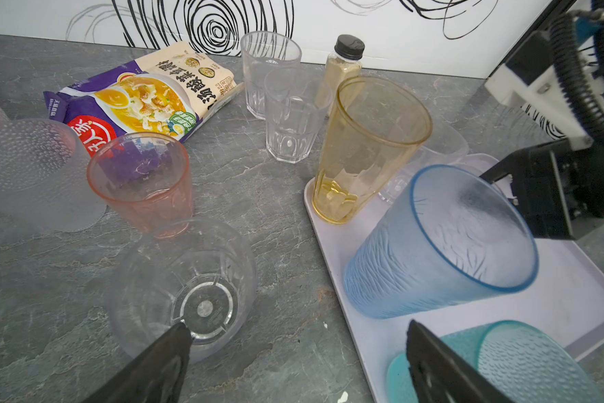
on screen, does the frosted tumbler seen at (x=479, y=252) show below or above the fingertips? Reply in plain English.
The frosted tumbler seen at (x=479, y=252) appears above the fingertips in the shot.
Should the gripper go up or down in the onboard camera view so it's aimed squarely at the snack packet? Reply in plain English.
To face the snack packet head-on, the arm should shift in its camera frame up.
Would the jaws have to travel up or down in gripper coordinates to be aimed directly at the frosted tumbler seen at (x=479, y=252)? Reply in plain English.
In the gripper frame, the vertical direction toward the frosted tumbler seen at (x=479, y=252) is down.
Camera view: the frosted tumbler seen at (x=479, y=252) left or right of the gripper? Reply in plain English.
Measured against the claw, the frosted tumbler seen at (x=479, y=252) lies right.
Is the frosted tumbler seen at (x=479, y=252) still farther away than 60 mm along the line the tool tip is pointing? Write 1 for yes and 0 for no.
1
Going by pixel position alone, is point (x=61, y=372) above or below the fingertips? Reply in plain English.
Point (x=61, y=372) appears below the fingertips in the camera image.
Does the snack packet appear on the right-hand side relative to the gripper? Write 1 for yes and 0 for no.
0
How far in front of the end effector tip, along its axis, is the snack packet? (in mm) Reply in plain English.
Depth-wise, along the approach, the snack packet lies in front of the fingers by 288 mm.
